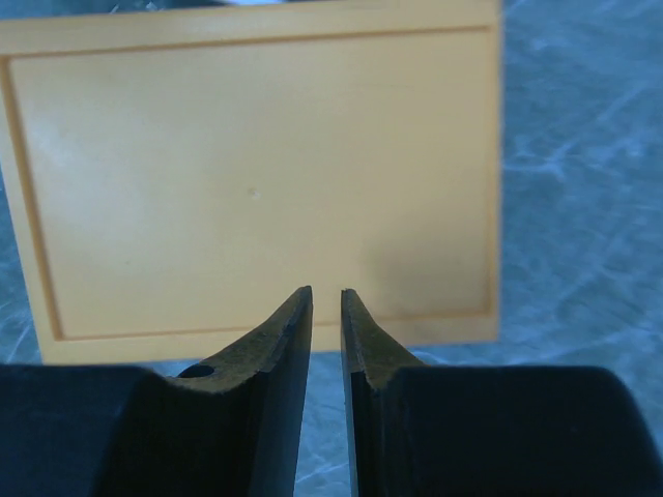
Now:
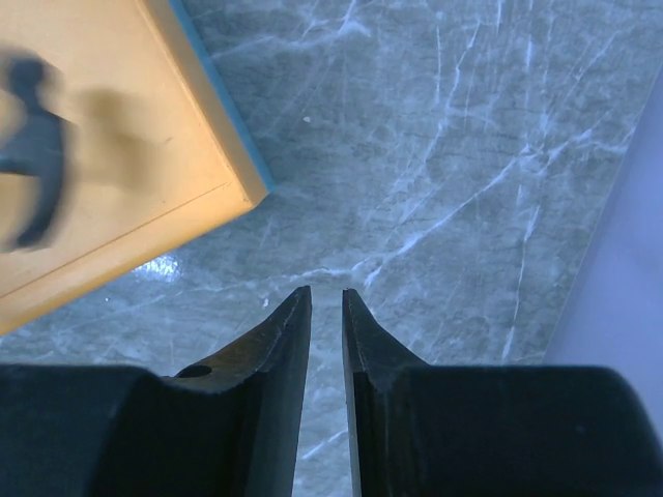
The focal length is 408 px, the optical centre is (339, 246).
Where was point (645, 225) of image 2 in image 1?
out of view
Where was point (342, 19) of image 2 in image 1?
[547, 159]
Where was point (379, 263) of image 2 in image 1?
hidden
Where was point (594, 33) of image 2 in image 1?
out of view
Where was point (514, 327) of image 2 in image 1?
hidden
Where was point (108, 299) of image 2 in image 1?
hidden
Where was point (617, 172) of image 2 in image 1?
out of view
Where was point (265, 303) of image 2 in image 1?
hidden
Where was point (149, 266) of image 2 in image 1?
hidden
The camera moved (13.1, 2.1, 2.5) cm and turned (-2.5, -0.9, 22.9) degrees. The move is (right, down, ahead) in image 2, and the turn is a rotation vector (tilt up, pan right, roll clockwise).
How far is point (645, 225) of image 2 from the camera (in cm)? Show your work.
Match in image 1: out of view, so can't triangulate
Depth by eye ≈ 33.8 cm
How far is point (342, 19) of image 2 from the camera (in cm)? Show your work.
Match in image 1: (547, 159)
Lens distortion: small
With the camera's turn undone = (547, 159) rotated by (2.5, 0.9, -22.9) degrees = (503, 63)
Parallax in x = 503 - 342 = 161 px
Pixels from centre = 503 - 339 = 164 px
Depth = (focal length × move right - pixels from centre × move ahead) / parallax = (408 × 13.1 - 164 × 2.5) / 161 = (5344.8 - 410) / 161 = 4934.8 / 161 = 30.7 cm
